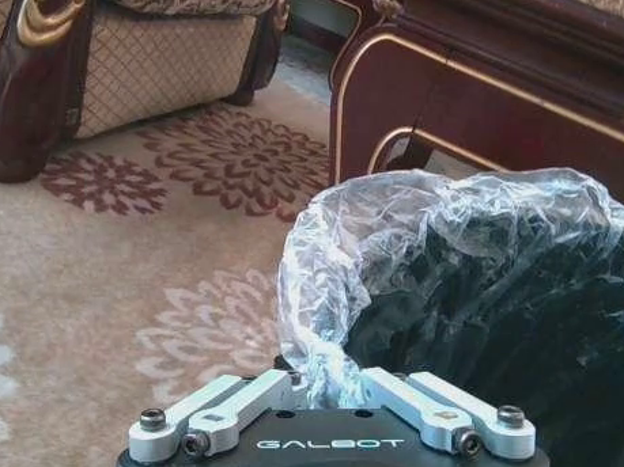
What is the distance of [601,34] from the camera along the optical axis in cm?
56.8

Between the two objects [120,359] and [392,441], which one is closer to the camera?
[392,441]

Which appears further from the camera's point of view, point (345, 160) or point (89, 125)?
point (89, 125)

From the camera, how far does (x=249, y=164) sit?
1.22 meters

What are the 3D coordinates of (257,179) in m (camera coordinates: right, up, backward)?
(-0.120, 0.117, -1.170)

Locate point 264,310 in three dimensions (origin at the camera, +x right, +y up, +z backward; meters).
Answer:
(-0.072, -0.115, -0.796)

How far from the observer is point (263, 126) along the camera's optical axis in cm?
146.6

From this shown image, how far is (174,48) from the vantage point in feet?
3.53

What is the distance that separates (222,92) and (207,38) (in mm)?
224

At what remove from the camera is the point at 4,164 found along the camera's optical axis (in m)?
0.80

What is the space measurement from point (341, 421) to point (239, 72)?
4.479 ft

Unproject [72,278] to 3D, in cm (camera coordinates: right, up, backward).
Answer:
(-32.2, -6.1, -70.3)

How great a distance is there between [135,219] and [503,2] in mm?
619

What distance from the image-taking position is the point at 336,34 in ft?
9.00

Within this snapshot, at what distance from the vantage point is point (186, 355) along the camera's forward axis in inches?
26.14

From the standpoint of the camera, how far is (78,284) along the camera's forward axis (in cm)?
69.9

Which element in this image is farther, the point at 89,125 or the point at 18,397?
the point at 89,125

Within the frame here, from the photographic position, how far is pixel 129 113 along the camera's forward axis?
105.0cm

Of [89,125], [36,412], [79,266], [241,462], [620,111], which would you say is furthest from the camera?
[89,125]

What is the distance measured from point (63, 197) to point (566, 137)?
0.74 meters

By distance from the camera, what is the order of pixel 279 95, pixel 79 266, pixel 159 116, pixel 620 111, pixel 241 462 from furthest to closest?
1. pixel 279 95
2. pixel 159 116
3. pixel 79 266
4. pixel 620 111
5. pixel 241 462

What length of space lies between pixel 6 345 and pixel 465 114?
0.60 m

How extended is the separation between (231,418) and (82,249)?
692mm
